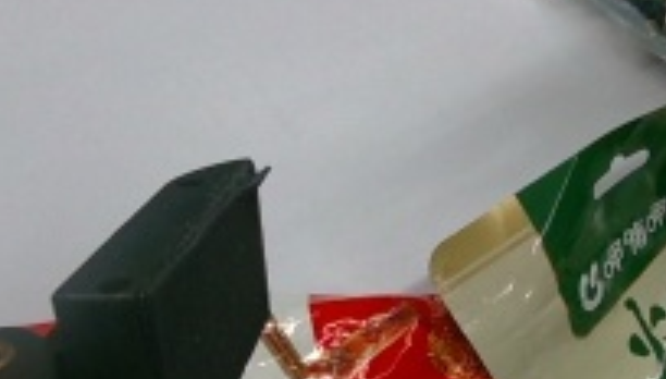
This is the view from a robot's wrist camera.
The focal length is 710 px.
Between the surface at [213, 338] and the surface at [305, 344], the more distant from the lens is the surface at [305, 344].
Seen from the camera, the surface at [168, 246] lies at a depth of 0.086 m.
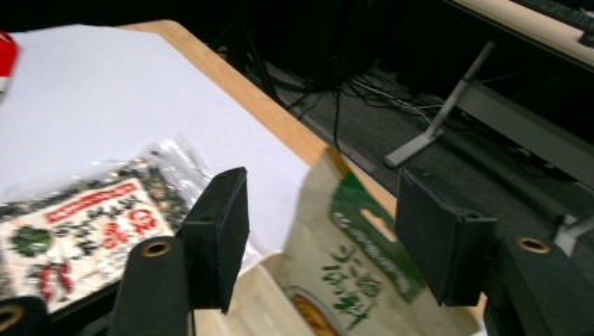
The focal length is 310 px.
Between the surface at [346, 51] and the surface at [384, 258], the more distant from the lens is the surface at [346, 51].
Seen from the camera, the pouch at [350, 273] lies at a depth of 0.210 m.
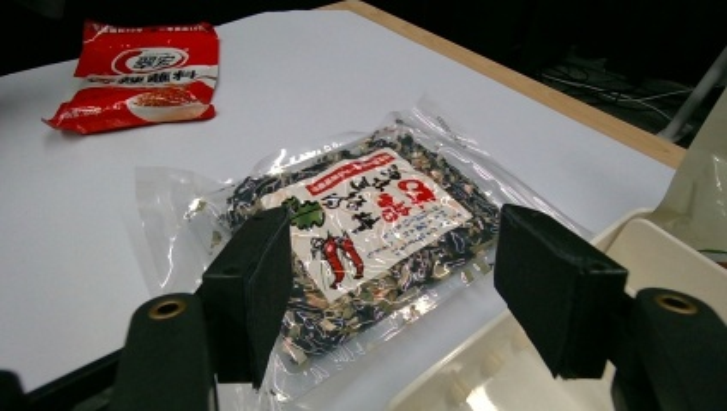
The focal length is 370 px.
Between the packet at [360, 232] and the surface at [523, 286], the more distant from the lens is the packet at [360, 232].
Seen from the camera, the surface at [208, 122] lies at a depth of 0.369 m.
